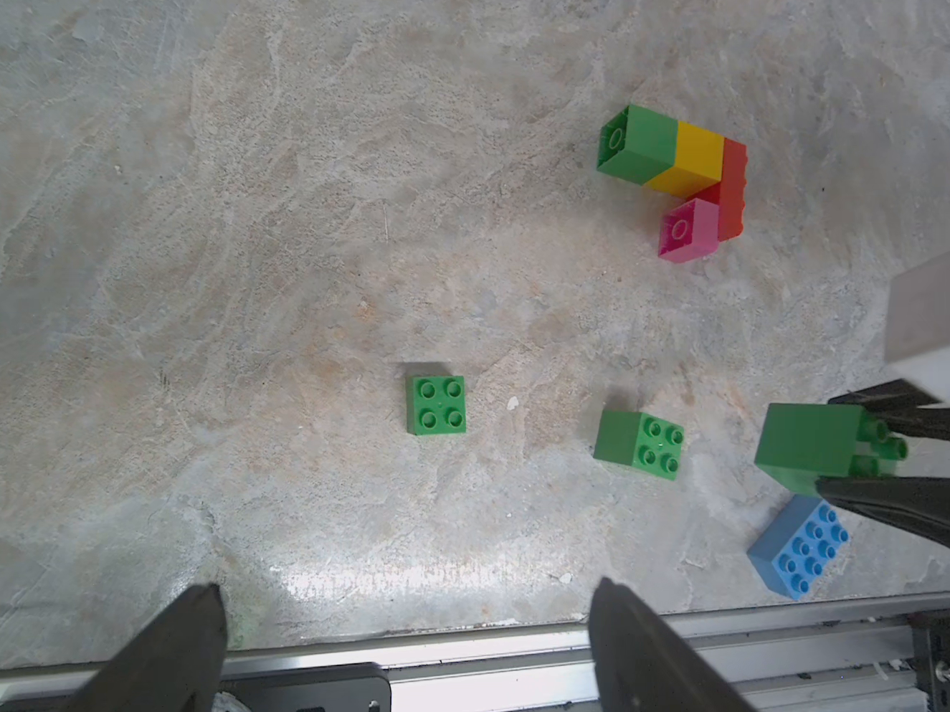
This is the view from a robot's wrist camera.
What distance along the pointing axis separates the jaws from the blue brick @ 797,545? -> 6.6 inches
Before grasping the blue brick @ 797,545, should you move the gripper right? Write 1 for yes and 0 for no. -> 1
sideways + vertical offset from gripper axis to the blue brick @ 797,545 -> 10.5 inches right / 7.1 inches down
